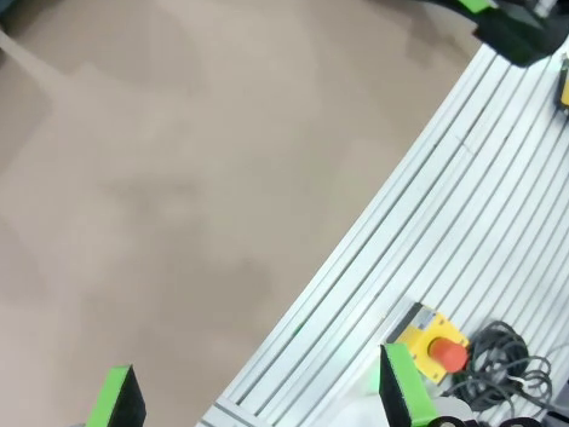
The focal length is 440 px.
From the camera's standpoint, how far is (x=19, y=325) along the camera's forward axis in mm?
331

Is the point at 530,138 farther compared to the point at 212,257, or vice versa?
the point at 530,138

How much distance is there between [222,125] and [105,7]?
0.15m

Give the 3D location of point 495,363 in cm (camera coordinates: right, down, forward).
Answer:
(33.1, 22.6, 60.0)

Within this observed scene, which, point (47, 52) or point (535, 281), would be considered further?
point (535, 281)

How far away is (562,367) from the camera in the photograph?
0.68 m

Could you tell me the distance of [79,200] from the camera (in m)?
0.34

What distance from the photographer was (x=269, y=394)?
0.54 metres

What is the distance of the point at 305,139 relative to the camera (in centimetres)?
38.9

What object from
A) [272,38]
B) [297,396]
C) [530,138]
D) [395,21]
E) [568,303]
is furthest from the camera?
[568,303]

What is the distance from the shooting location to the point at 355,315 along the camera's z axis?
560mm

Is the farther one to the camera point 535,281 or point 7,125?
point 535,281

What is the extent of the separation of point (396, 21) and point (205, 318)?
1.122 ft

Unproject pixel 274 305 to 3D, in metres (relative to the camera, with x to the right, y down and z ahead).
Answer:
(-0.009, 0.083, 0.389)

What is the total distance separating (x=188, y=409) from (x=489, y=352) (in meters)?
0.46

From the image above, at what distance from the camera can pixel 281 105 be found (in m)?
0.38

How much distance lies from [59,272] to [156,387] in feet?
0.45

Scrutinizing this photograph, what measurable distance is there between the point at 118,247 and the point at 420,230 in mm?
396

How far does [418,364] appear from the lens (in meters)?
0.52

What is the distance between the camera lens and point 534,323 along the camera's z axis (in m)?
0.65

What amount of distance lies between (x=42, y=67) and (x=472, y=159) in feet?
1.80

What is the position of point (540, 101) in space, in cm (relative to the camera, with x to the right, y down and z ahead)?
(42.3, -19.0, 62.6)

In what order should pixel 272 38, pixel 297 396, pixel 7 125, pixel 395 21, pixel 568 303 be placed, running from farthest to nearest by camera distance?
1. pixel 568 303
2. pixel 297 396
3. pixel 395 21
4. pixel 272 38
5. pixel 7 125
